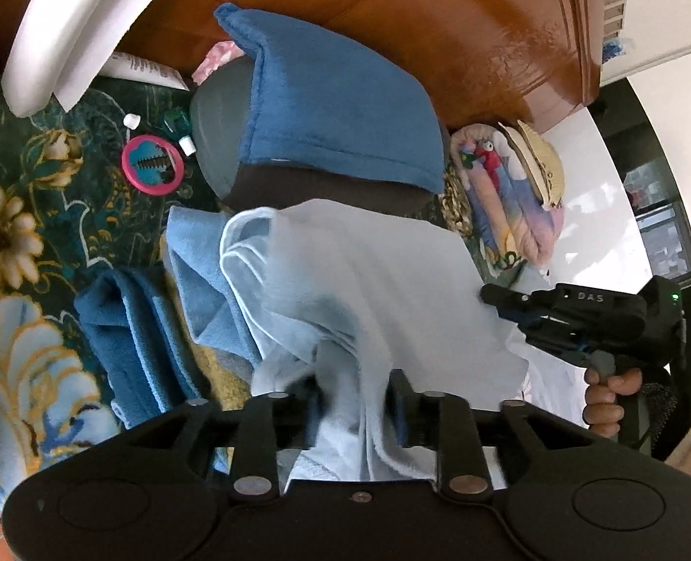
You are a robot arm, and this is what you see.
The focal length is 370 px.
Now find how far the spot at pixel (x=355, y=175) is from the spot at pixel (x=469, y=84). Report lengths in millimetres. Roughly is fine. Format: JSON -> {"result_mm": 508}
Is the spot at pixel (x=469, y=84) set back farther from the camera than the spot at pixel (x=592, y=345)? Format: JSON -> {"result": true}
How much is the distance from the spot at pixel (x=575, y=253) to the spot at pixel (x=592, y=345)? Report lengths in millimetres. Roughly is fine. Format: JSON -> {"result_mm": 1645}
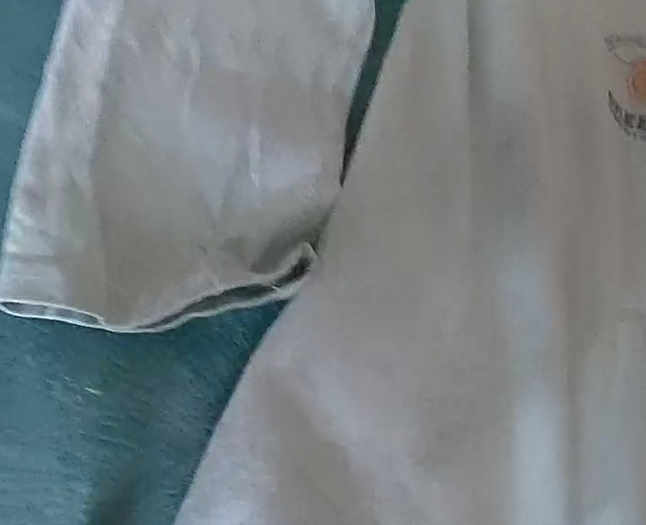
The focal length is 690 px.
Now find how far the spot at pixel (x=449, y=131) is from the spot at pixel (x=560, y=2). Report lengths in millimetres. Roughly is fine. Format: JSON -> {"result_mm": 115}
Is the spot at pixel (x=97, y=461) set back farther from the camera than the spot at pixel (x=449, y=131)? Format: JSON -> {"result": false}
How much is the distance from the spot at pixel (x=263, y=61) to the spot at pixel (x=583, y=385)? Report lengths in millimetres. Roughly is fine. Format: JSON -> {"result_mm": 158}
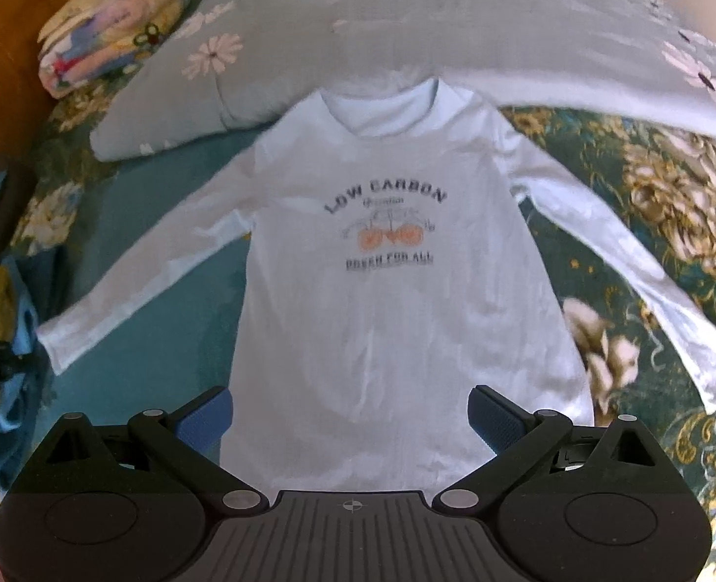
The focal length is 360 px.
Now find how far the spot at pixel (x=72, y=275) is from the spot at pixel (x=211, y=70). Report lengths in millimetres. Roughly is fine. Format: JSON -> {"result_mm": 399}
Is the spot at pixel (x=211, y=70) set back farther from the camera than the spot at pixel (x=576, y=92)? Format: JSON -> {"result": true}
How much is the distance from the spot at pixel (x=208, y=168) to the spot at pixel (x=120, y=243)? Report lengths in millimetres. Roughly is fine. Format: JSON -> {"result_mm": 167}
